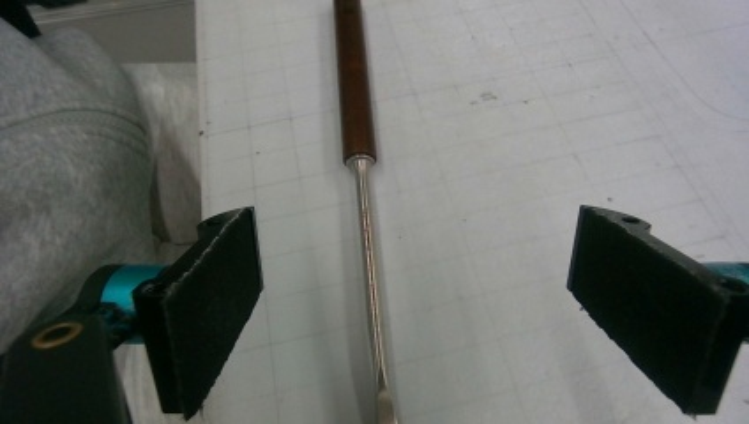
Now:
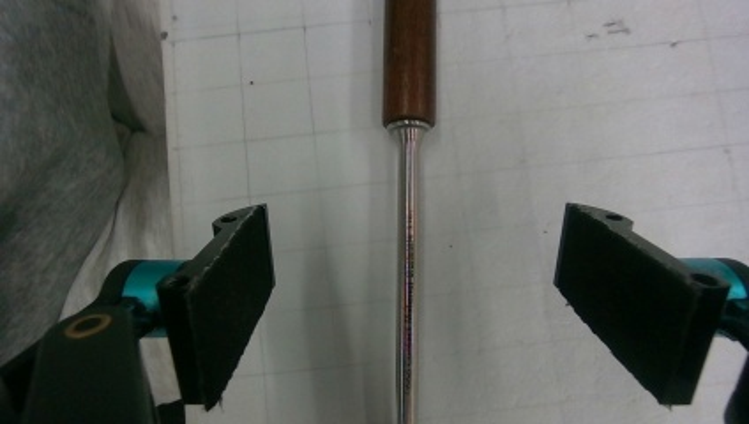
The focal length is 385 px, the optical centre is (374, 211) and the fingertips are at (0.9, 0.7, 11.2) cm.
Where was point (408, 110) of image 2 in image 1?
[357, 148]
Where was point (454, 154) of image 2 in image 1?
[395, 180]
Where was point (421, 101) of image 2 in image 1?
[365, 142]
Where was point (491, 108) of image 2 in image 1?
[416, 149]
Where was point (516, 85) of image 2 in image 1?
[430, 134]
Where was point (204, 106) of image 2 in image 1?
[226, 170]
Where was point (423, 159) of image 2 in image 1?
[372, 182]
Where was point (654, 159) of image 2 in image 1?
[529, 167]
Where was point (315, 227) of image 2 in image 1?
[301, 238]
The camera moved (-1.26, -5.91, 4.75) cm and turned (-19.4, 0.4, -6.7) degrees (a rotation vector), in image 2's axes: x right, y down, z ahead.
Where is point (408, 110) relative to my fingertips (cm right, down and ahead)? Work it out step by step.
Match in image 1: (357, 148)
Lens distortion: small
With the camera's turn undone = (357, 148) rotated by (19.4, -0.4, 6.7) degrees = (369, -1)
Shift in y = -1 − 110 = -111 px
Pixels from centre = -1 − 211 = -212 px
Depth = (focal length × move down − pixels from centre × move ahead) / shift = (385 × (-5.91) − (-212) × 4.75) / (-111) = (-2275.35 − (-1007)) / (-111) = -1268.35 / (-111) = 11.4 cm
Right of the camera = (x − centre x) × depth / focal length = (408 − 374) × 11.4 / 385 = 1.0 cm
Down from the camera = (y − centre y) × depth / focal length = (110 − 211) × 11.4 / 385 = -3.0 cm
Offset = (right, down, depth) − fingertips = (1.0, -3.0, 11.4) − (0.9, 0.7, 11.2) = (0.1, -3.7, 0.2) cm
If I closed now, would that point be between the fingertips? no
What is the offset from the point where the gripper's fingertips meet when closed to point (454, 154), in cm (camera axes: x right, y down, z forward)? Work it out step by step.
Match in image 1: (395, 180)
Lens distortion: small
With the camera's turn undone = (395, 180) rotated by (19.4, -0.4, 6.7) degrees = (406, 43)
Shift in y = 43 − 154 = -111 px
Pixels from centre = 43 − 211 = -168 px
Depth = (focal length × move down − pixels from centre × move ahead) / shift = (385 × (-5.91) − (-168) × 4.75) / (-111) = (-2275.35 − (-798)) / (-111) = -1477.35 / (-111) = 13.3 cm
Right of the camera = (x − centre x) × depth / focal length = (454 − 374) × 13.3 / 385 = 2.8 cm
Down from the camera = (y − centre y) × depth / focal length = (154 − 211) × 13.3 / 385 = -2.0 cm
Offset = (right, down, depth) − fingertips = (2.8, -2.0, 13.3) − (0.9, 0.7, 11.2) = (1.9, -2.7, 2.1) cm
If I closed now, would that point be between the fingertips? no
